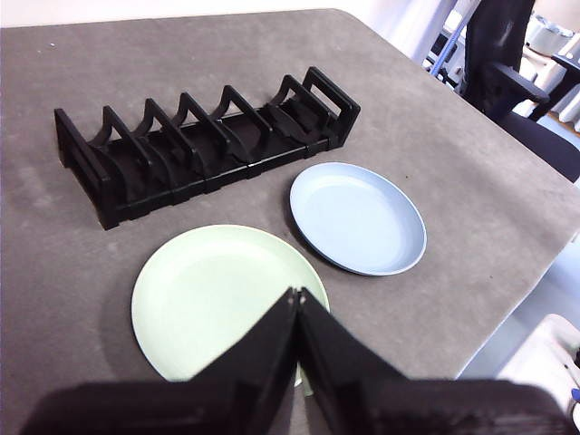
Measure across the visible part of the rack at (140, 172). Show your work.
Actual size ≈ 40.3 cm
Endpoints: (73, 170), (353, 124)
Size in the image = √((353 - 73)² + (170 - 124)²) = 284 px
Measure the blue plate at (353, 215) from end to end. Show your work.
Actual size ≈ 19.8 cm
Endpoints: (292, 187), (423, 252)
Size in the image = √((423 - 292)² + (252 - 187)²) = 146 px
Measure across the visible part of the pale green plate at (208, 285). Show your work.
Actual size ≈ 19.1 cm
Endpoints: (135, 332), (294, 250)
Size in the image = √((294 - 135)² + (332 - 250)²) = 179 px
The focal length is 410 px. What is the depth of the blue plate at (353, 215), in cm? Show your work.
Depth = focal length · actual size / size in the image = 410 · 19.8 / 146 = 55.6 cm
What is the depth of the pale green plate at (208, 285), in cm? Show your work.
Depth = focal length · actual size / size in the image = 410 · 19.1 / 179 = 43.7 cm
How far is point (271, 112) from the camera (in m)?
0.659
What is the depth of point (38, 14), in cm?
64.7
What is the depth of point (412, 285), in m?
0.538
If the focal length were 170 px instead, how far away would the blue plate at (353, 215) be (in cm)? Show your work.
Depth = focal length · actual size / size in the image = 170 · 19.8 / 146 = 23.1 cm
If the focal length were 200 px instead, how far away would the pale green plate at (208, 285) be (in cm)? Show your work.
Depth = focal length · actual size / size in the image = 200 · 19.1 / 179 = 21.3 cm
